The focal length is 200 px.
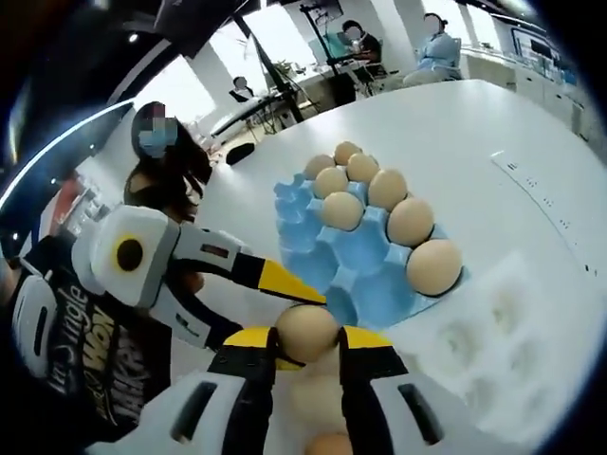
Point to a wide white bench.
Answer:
(493,123)

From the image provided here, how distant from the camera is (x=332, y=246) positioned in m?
0.178

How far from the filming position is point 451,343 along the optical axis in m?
0.094

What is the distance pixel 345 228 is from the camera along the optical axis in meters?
0.185

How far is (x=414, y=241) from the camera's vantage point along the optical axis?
0.147 metres

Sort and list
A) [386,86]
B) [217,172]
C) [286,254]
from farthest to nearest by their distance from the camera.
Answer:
[386,86], [217,172], [286,254]

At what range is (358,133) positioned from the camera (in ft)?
1.222

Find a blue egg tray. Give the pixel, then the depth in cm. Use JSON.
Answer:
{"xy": [356, 261], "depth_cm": 16.9}

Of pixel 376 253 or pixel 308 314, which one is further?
pixel 376 253

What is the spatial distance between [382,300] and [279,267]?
8.3 centimetres

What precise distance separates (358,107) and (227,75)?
4.311 m

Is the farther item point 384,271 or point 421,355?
point 384,271

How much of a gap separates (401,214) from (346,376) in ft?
0.435

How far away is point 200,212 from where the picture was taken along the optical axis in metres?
0.441

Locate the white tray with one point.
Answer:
[493,327]

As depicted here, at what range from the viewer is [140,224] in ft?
0.332

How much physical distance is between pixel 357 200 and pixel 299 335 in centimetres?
13.0

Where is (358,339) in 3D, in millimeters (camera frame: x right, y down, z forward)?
(25, 52, 87)

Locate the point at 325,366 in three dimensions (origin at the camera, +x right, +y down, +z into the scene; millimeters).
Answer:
(15, 102, 130)

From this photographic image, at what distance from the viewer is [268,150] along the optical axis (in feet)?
1.643
